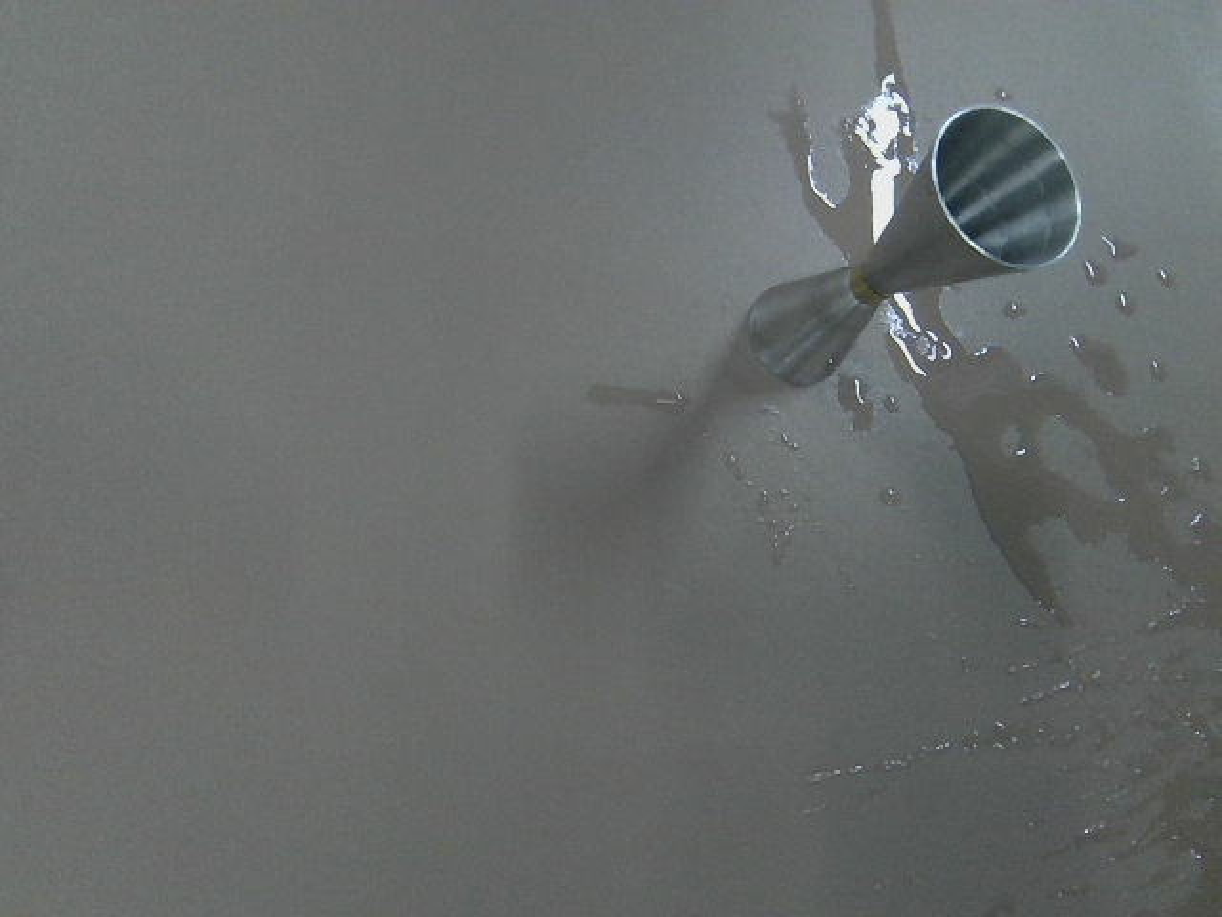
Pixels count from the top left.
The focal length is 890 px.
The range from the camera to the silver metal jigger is 259mm.
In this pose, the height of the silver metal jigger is 115mm.
